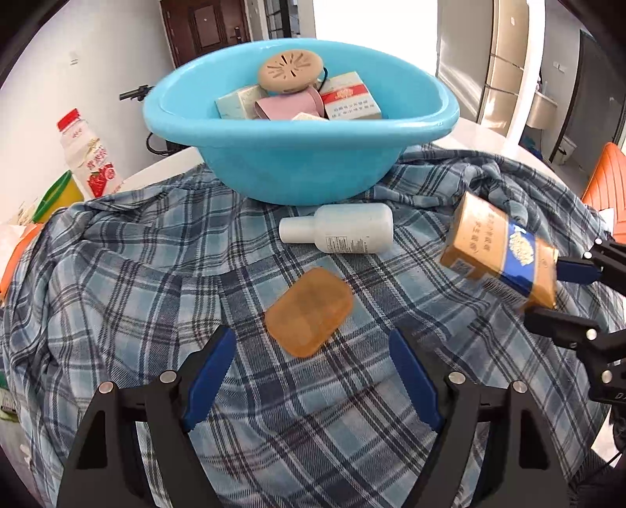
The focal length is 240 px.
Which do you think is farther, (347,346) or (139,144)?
(139,144)

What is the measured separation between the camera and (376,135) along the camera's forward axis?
11.0 centimetres

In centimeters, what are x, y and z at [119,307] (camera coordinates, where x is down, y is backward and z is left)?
(3.6, -15.1, 16.1)

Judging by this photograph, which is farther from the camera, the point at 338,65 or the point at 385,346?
the point at 338,65

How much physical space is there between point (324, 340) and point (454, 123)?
192 mm

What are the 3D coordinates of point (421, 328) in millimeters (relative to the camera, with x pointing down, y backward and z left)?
(44, -145, -73)

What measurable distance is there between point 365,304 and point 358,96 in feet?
0.723

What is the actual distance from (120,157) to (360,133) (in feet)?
4.959

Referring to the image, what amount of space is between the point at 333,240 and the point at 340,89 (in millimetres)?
192

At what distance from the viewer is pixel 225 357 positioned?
0.097 meters

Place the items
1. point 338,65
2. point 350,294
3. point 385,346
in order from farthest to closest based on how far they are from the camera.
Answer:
point 338,65
point 350,294
point 385,346

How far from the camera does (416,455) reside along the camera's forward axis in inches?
4.22

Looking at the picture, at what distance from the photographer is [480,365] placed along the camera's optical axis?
0.433 ft

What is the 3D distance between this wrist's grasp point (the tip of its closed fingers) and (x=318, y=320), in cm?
2.9

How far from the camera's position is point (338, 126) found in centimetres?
10.7

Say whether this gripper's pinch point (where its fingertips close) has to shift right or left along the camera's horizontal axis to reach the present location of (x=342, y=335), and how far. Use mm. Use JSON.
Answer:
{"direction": "right", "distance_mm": 21}

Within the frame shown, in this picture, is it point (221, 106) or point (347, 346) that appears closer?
point (347, 346)

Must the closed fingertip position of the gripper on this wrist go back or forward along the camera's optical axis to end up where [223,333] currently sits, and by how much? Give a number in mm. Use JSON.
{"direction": "back", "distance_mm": 30}

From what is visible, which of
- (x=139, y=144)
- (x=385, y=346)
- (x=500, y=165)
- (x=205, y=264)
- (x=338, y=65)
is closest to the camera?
(x=385, y=346)

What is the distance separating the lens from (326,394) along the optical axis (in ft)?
0.406

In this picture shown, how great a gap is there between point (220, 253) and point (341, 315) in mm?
126

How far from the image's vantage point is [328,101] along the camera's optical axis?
22.7 centimetres

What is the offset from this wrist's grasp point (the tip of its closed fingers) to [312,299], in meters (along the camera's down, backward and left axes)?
(-0.010, -0.034, 0.000)

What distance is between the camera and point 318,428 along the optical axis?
0.418 feet

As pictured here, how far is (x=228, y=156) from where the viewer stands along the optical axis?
6.08 inches

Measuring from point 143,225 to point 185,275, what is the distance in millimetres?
90

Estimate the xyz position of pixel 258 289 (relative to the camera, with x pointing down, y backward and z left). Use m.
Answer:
(0.021, -0.190, 0.044)
